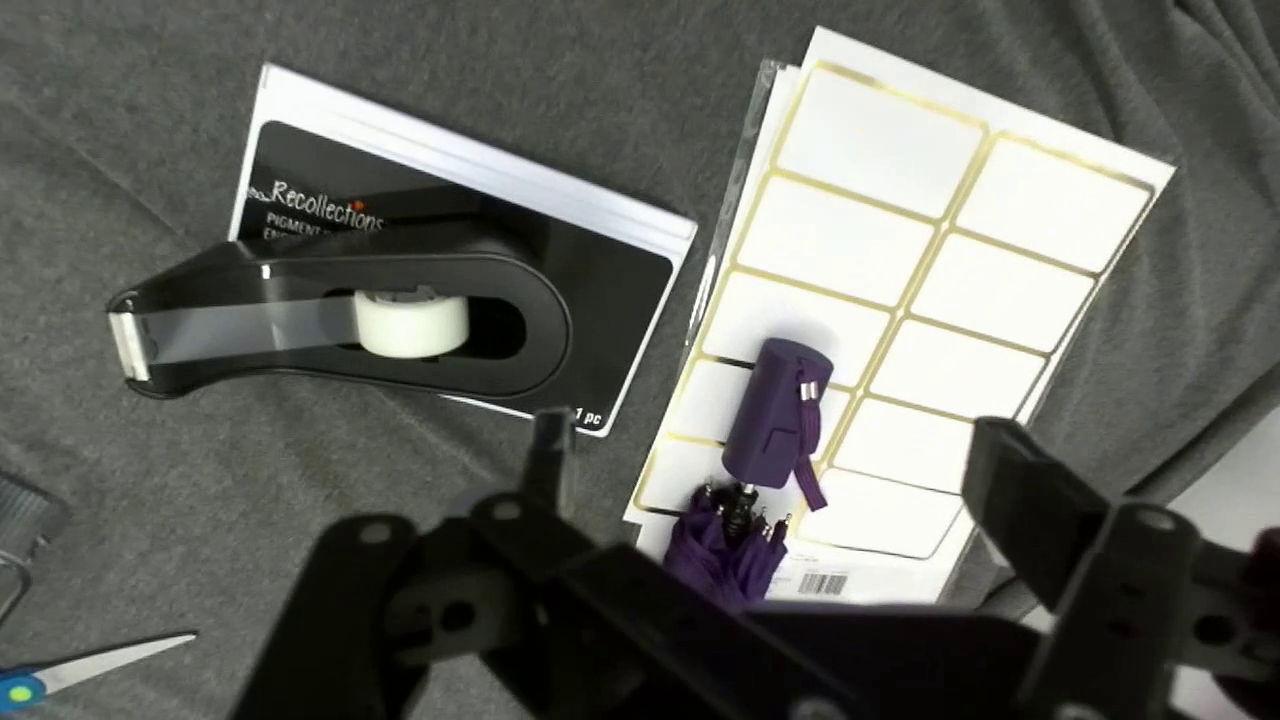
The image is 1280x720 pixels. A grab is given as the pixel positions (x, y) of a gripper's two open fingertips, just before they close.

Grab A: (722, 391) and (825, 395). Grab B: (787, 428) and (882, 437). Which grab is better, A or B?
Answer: A

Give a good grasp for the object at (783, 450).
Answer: [[724, 395], [826, 417]]

